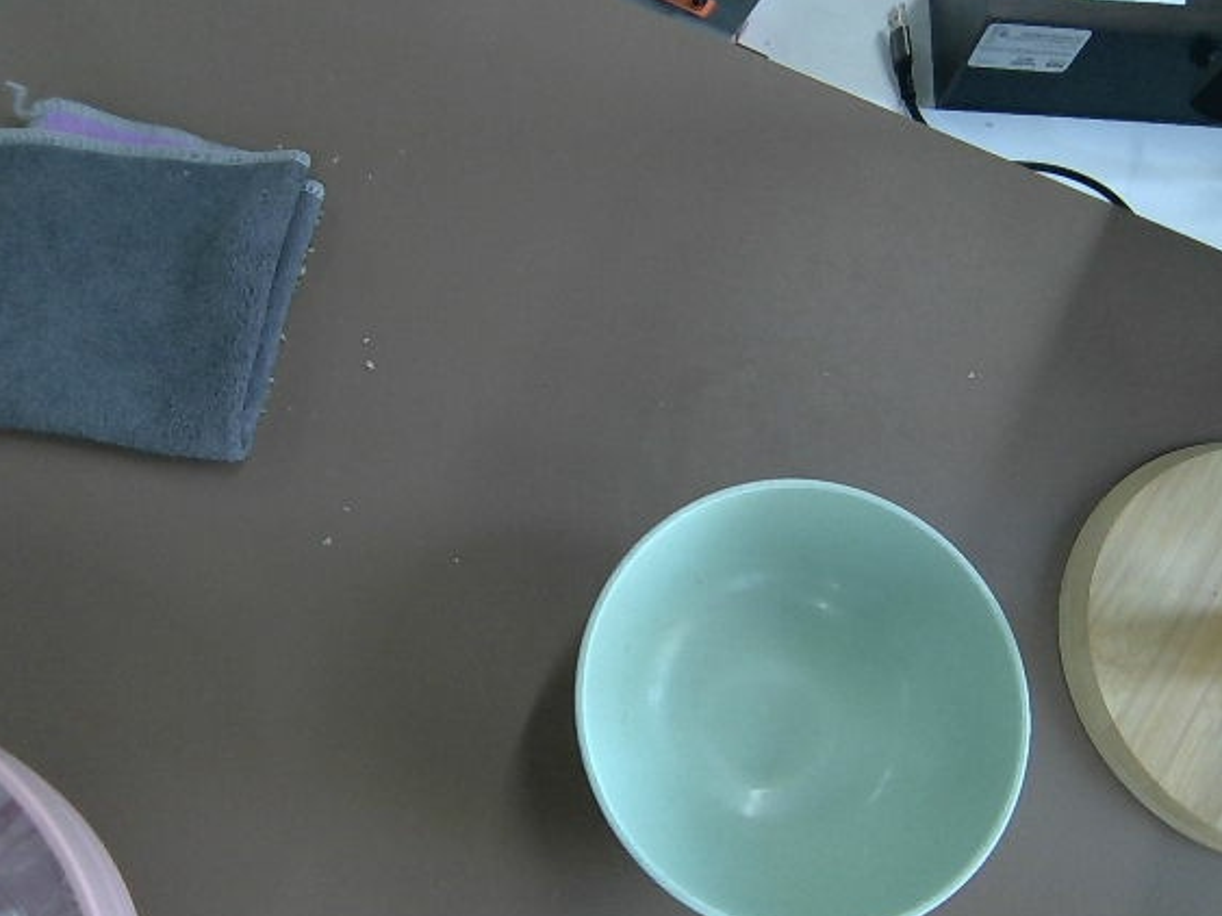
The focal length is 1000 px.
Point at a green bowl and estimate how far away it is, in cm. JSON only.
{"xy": [804, 687], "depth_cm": 34.3}
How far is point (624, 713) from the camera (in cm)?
31.7
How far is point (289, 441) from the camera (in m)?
0.37
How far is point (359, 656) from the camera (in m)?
0.35
